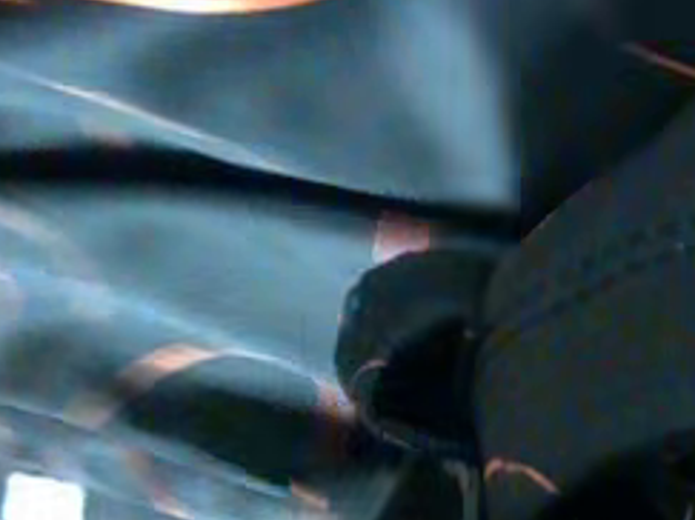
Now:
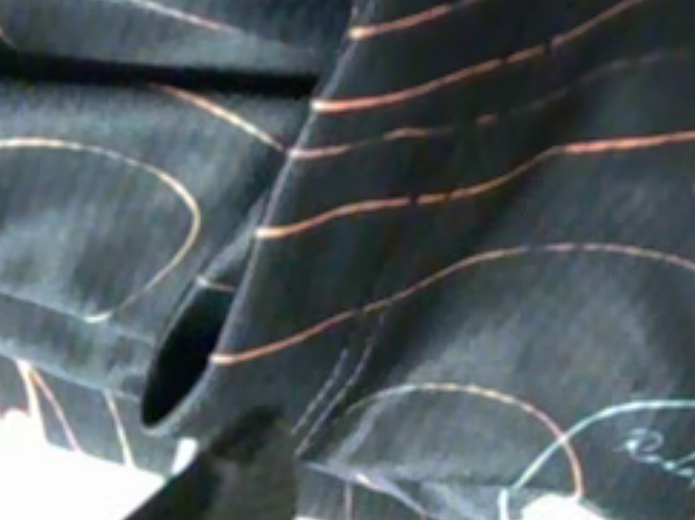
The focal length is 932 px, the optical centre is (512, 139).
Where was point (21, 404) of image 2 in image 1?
out of view
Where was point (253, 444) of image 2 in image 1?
on the gripper
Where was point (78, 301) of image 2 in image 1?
out of view
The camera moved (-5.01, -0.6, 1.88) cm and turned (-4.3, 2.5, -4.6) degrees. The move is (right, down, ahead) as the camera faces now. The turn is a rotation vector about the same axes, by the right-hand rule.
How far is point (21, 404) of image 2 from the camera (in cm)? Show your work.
Match in image 1: out of view, so can't triangulate
Estimated depth ≈ 15.3 cm
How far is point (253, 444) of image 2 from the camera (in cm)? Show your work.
Match in image 1: it moves with the camera, so can't triangulate
Estimated depth ≈ 8.4 cm
